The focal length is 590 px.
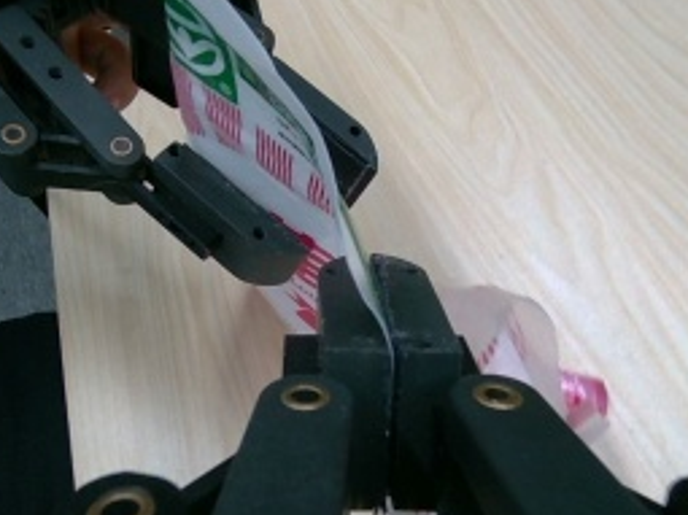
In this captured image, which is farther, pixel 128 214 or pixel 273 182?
pixel 128 214

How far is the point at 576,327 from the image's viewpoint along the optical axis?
25.9cm

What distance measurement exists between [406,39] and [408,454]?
13.03 inches

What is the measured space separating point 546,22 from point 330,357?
34.5cm

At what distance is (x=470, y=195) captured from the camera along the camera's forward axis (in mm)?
301

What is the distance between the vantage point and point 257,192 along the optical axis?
0.145 m

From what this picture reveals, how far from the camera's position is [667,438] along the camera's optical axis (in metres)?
0.232

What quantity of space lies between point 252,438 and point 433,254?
0.228m

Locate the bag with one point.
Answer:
(265, 117)

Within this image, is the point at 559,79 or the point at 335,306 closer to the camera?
the point at 335,306

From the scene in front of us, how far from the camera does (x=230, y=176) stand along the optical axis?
14.7cm

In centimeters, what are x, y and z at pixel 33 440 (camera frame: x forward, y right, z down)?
(32.1, -17.6, 10.4)

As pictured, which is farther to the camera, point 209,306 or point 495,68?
point 495,68

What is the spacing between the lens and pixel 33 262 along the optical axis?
106.5 cm

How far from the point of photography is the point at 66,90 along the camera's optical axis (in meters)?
0.131

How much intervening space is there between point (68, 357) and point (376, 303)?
233 millimetres

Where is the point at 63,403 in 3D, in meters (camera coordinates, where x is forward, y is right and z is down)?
(0.334, -0.165, 0.086)

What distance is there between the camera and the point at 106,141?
131 mm
